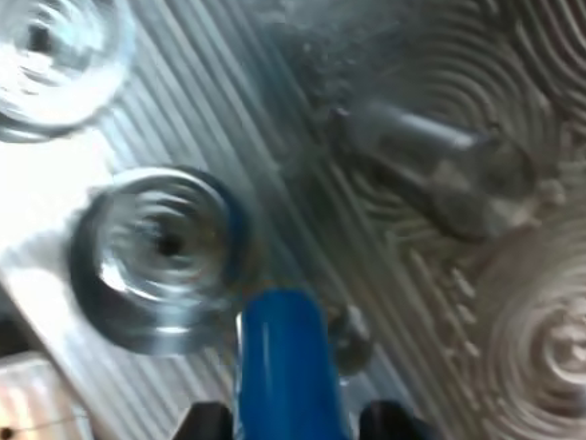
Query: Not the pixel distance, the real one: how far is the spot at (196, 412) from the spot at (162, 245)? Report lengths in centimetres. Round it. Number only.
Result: 7
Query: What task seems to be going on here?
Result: Handling items with a gripper
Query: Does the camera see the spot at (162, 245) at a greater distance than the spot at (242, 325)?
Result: yes
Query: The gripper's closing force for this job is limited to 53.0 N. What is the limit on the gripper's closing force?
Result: 53.0 N
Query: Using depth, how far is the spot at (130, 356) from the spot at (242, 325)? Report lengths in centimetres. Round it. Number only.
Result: 4
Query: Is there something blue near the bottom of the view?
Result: Yes, there is a blue object near the bottom.
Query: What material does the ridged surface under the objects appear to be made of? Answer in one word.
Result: Metal
